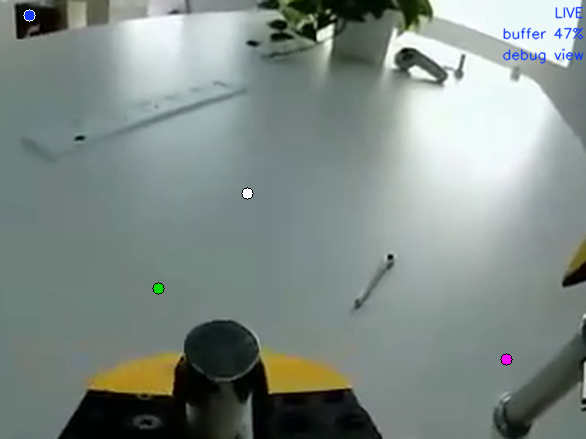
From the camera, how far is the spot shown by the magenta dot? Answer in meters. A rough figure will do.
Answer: About 0.19 m
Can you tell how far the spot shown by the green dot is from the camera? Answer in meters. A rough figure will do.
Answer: About 0.18 m
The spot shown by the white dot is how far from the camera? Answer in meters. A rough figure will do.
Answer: About 0.27 m
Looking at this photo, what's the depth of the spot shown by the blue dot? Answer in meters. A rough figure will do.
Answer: About 2.54 m
